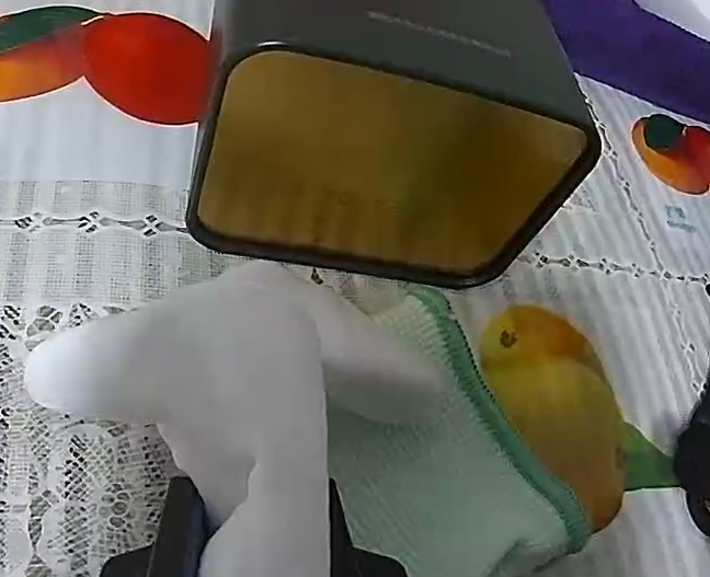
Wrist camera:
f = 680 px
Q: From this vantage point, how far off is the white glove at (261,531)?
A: approx. 3.6 inches
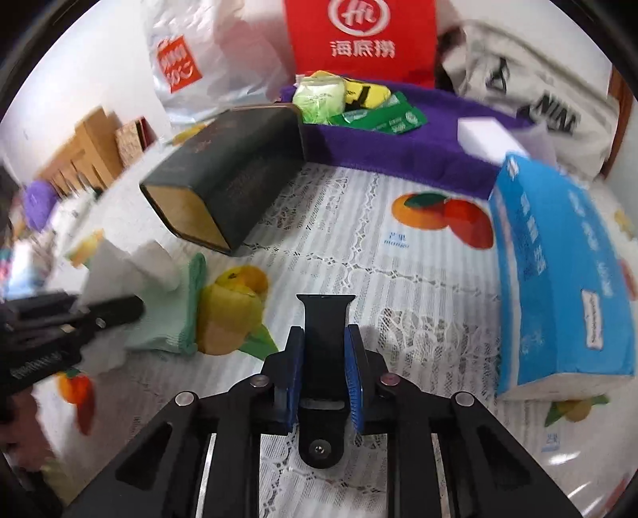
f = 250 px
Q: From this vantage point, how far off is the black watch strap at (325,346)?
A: approx. 4.8 inches
